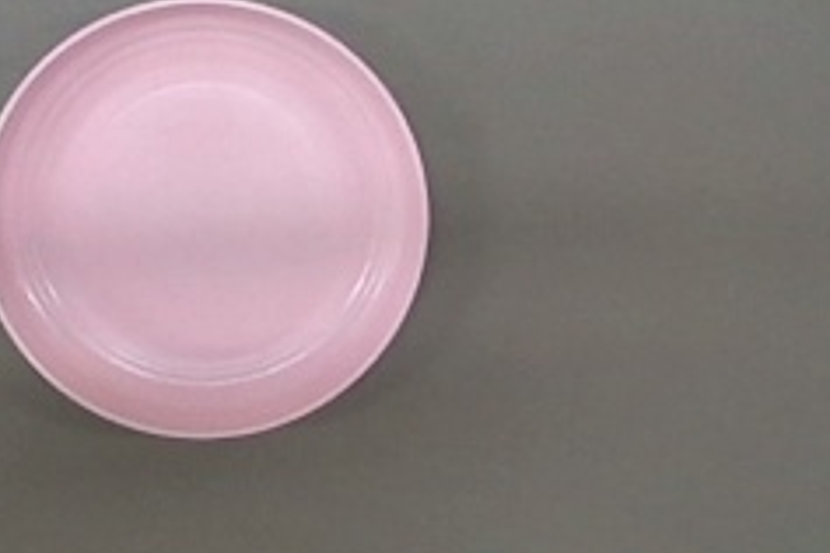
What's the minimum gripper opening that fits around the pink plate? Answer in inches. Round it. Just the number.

8

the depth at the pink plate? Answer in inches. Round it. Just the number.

24

